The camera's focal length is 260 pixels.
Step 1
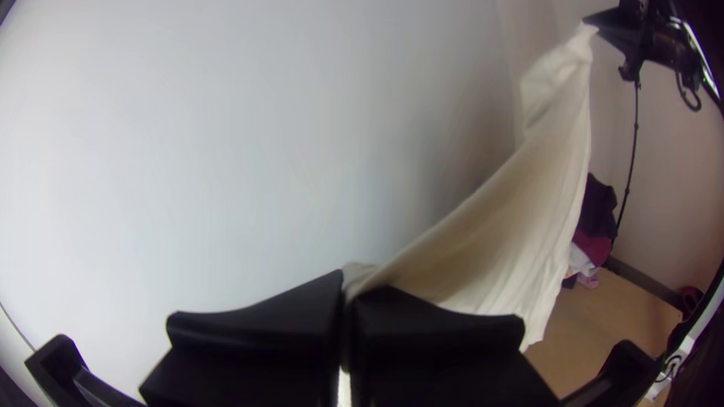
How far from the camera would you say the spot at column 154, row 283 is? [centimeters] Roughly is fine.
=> around 40 centimetres
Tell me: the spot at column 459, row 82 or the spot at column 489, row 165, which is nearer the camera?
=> the spot at column 459, row 82
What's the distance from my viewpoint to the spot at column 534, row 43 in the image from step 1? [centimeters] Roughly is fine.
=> around 71 centimetres
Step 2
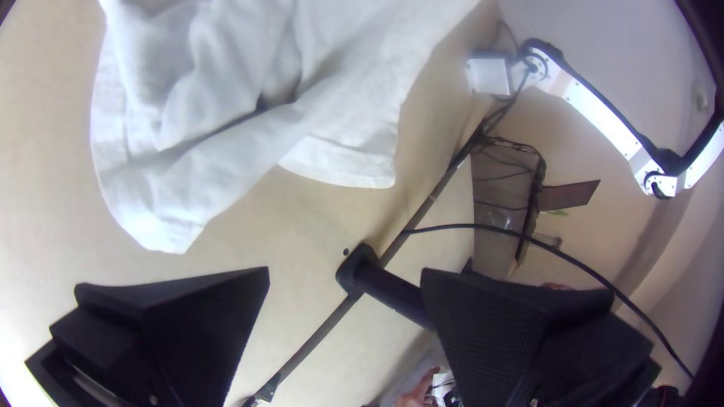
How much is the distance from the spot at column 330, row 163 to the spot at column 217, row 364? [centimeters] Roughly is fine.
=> around 16 centimetres
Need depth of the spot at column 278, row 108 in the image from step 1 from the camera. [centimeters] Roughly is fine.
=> around 43 centimetres
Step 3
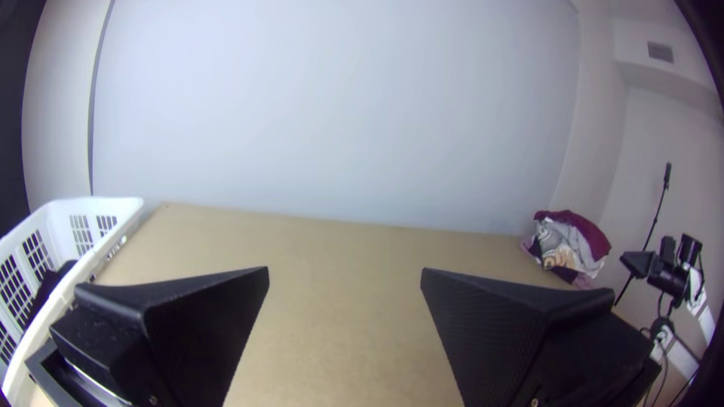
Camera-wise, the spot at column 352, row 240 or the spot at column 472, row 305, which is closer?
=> the spot at column 472, row 305
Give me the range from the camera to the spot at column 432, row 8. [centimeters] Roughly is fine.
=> around 57 centimetres
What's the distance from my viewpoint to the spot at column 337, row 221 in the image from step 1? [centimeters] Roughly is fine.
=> around 55 centimetres
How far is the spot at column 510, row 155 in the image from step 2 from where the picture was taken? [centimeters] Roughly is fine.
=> around 69 centimetres
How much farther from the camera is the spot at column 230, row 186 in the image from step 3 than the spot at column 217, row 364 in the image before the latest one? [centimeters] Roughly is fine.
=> 59 centimetres
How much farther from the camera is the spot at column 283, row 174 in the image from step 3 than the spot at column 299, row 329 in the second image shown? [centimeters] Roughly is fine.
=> 46 centimetres
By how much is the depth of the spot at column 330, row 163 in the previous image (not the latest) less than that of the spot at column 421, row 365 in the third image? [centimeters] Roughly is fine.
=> 7 centimetres
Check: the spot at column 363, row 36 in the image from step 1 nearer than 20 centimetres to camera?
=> nope
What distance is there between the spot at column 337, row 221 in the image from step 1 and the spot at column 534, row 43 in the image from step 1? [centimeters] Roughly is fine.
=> around 111 centimetres
